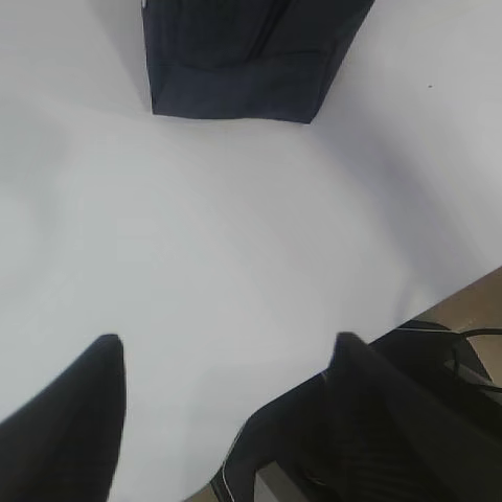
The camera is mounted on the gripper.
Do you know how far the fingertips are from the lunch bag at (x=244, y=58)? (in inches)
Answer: 8.8 in
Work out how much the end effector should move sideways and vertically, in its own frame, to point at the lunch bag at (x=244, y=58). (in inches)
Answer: 0.5 in to the right, 2.4 in up
